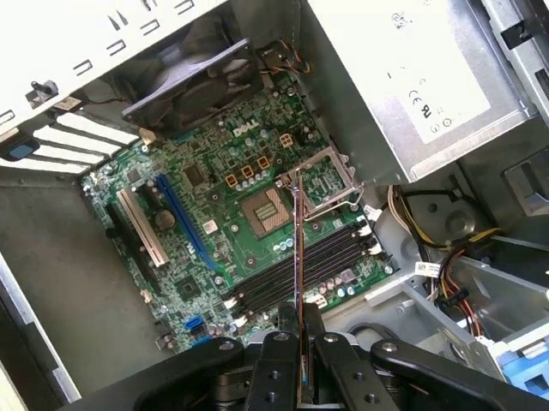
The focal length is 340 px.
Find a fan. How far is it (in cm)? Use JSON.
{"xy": [185, 80], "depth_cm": 20.2}
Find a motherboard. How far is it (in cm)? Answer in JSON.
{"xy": [195, 207], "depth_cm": 34.9}
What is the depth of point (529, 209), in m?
0.195
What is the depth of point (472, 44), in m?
0.191
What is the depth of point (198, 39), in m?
0.203
